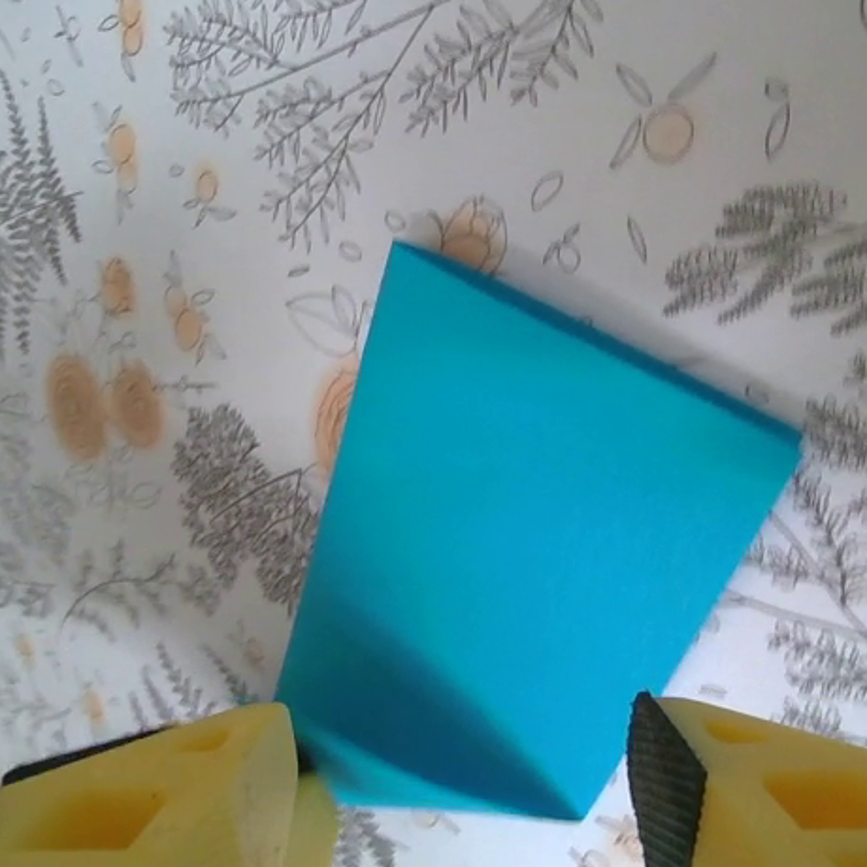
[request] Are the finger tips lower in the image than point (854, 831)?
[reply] no
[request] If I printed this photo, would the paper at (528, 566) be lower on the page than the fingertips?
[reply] no
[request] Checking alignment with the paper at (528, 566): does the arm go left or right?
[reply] right
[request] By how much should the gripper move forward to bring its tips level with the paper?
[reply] 7 centimetres
